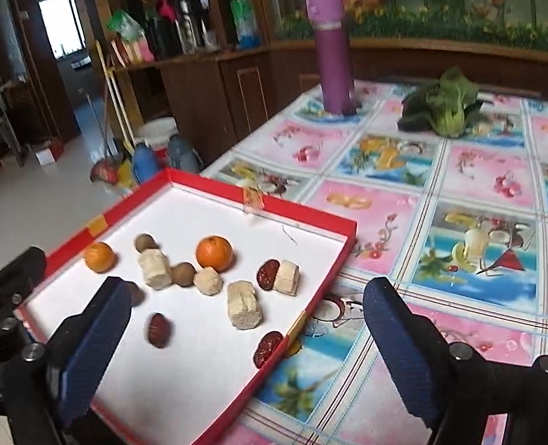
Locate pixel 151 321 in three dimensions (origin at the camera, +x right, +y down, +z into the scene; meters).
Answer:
(-0.099, 0.084, 0.264)

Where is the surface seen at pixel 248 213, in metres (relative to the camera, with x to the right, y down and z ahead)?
(-0.027, -0.010, 0.374)

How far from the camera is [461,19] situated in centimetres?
100.0

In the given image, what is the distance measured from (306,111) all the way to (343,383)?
0.49m

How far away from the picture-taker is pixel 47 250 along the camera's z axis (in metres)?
1.60

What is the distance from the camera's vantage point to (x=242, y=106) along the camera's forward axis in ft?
5.04

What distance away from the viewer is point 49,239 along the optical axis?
5.532 ft

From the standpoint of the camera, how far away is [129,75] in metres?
1.81

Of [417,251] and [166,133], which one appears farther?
[166,133]

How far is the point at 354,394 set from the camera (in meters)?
0.21

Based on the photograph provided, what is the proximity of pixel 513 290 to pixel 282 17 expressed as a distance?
1.48 meters

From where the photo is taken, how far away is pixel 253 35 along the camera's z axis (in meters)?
1.36

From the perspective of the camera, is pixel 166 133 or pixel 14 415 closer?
pixel 14 415

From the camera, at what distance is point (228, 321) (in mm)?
267

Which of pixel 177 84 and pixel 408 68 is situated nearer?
pixel 408 68

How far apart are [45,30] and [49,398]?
3.79 meters

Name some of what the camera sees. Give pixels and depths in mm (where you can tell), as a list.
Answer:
- purple bottle (332,56): 521 mm
- table (530,257): 261 mm
- green leafy vegetable (444,103): 422 mm
- red-rimmed white tray (335,262)

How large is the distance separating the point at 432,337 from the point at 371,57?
1339 millimetres
